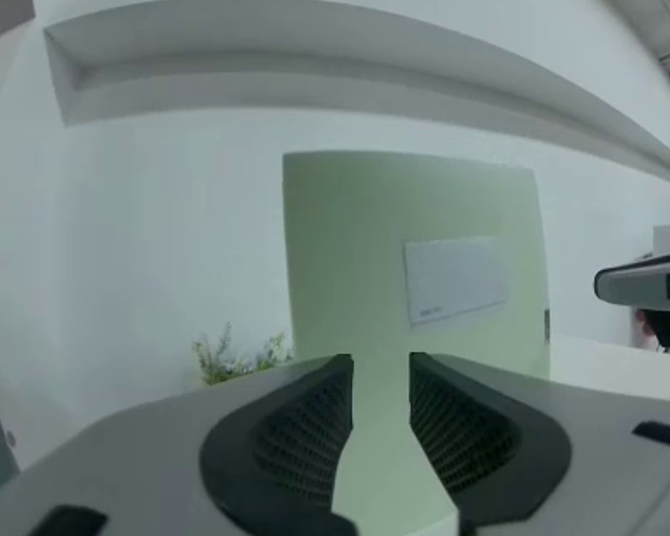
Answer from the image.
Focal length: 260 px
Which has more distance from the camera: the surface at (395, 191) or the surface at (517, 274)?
the surface at (517, 274)
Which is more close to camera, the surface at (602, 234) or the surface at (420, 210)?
the surface at (420, 210)
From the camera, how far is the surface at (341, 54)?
48.2 centimeters
